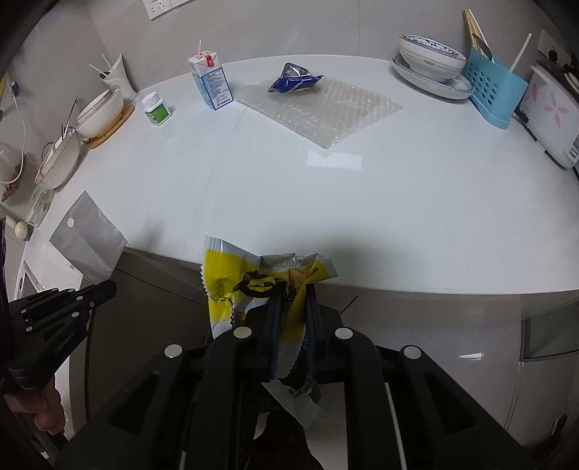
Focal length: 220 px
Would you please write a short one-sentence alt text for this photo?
Robot grippers hold crumpled wrappers in front of a white table set with bowls, a small carton and a blue utensil holder.
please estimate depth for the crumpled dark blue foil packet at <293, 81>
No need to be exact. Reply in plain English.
I'd estimate 29 centimetres.
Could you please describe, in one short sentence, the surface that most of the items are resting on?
Most of the items are resting on a glossy white tabletop with a curved front edge.
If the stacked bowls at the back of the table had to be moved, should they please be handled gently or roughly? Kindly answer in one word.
Gently
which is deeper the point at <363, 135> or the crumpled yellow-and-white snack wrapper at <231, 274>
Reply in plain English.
It would be the point at <363, 135>.
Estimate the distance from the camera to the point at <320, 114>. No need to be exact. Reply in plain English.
Looks like 30 centimetres.
